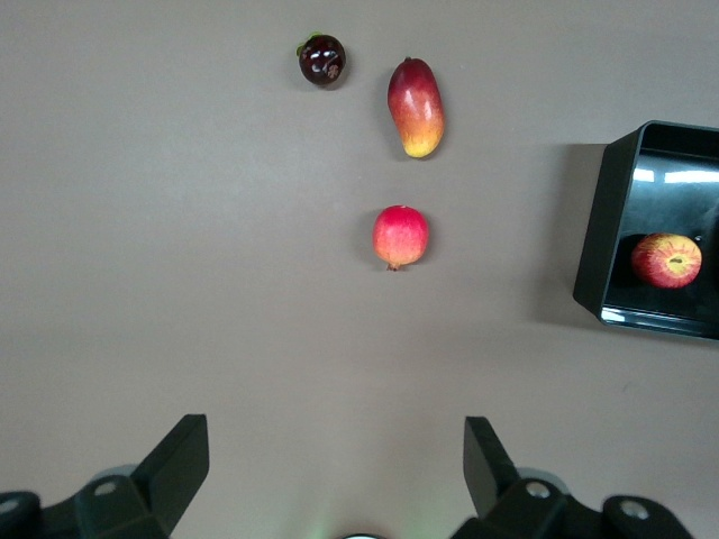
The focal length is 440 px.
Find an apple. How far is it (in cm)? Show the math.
Pixel: (665, 258)
Opposite edges: (666, 233), (666, 288)
Apparent size = 288 − 233 = 55 px
Physical size ≈ 7.0 cm
Distance = focal length × physical size ÷ apparent size = 440 × 7.0 ÷ 55 = 56.0 cm
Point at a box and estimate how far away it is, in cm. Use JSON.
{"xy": [657, 184], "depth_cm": 59.4}
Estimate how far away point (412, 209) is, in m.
0.575
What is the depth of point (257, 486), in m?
0.700
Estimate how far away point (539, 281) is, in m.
0.624
